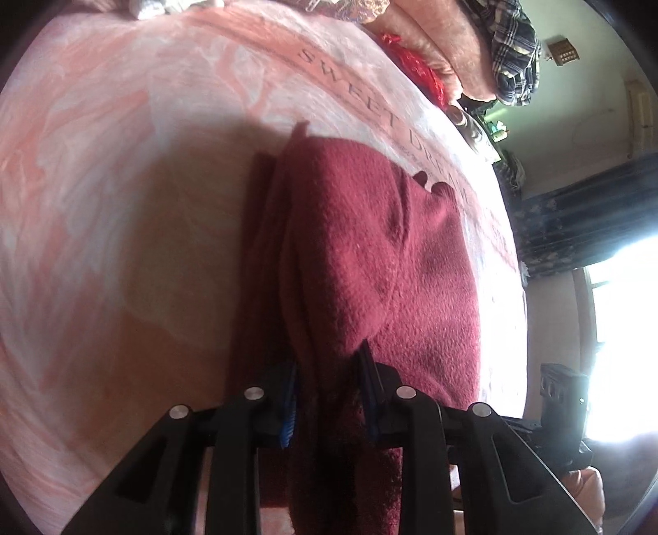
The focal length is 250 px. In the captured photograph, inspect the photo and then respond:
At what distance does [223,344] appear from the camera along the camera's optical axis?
0.14 m

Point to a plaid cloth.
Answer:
[513,41]

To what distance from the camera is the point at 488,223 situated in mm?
515

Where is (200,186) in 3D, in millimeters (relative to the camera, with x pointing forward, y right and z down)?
(143, -84, -61)

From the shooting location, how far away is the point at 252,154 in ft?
0.56

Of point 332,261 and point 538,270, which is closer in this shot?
point 332,261

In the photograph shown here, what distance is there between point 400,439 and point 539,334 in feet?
8.10

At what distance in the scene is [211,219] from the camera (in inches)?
5.70

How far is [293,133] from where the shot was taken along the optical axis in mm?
191

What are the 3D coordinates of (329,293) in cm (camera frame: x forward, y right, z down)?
(11.1, 0.0, 0.6)

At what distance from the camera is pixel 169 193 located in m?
0.13

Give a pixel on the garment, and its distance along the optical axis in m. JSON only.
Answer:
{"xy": [370, 263], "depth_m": 0.136}

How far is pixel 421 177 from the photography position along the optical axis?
0.947 feet

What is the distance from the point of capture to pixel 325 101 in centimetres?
23.9

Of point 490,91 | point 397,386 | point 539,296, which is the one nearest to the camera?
point 397,386

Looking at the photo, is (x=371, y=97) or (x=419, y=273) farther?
(x=371, y=97)

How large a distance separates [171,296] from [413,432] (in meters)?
0.13

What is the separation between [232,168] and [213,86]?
0.318 feet

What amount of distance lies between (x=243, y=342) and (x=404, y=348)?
9.9 cm
